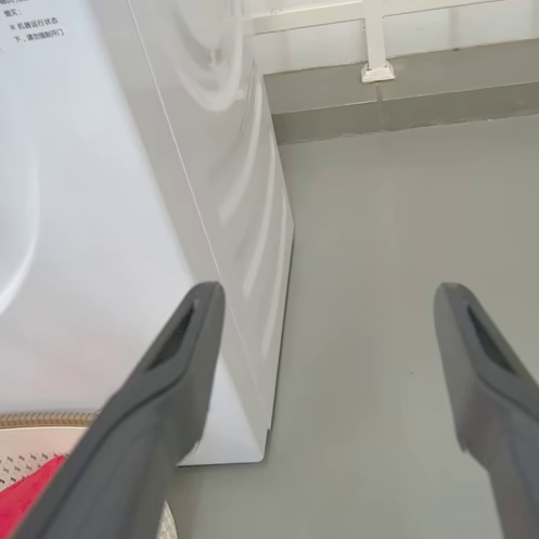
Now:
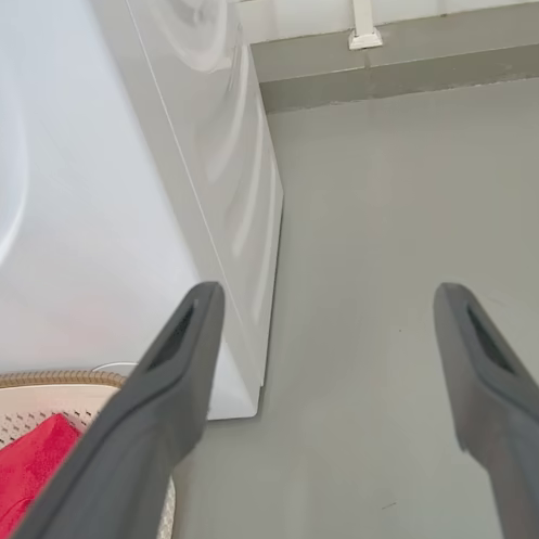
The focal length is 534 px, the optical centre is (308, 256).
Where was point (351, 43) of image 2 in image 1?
[364, 76]
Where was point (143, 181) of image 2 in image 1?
[155, 227]
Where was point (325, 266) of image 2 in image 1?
[336, 303]
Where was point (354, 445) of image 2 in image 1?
[363, 494]
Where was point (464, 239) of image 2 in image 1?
[477, 278]
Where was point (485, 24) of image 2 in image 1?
[497, 59]
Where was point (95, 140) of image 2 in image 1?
[108, 186]
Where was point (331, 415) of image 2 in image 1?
[340, 462]
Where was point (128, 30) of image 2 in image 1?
[144, 78]
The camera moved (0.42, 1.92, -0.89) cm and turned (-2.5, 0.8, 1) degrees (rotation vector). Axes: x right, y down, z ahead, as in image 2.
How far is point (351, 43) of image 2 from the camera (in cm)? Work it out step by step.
Match in image 1: (364, 76)
Lens distortion: small
With the camera's turn undone = (364, 76) rotated by (2.5, -0.8, -1) degrees = (354, 49)
Parallax in y = 49 − 43 = 6 px, too small to triangulate
Depth by eye ≈ 125.2 cm
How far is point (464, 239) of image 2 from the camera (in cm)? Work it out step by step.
Match in image 1: (477, 278)
Lens distortion: small
With the camera's turn undone = (477, 278) rotated by (2.5, -0.8, -1) degrees = (469, 252)
Parallax in y = 252 − 239 = 13 px
Pixels from centre = 252 − 256 = -4 px
Depth = (focal length × move down − pixels from centre × move ahead) / parallax = (534 × 1.92 − (-4) × (-0.89)) / 13 = (1025.28 − 3.56) / 13 = 1021.72 / 13 = 78.6 cm
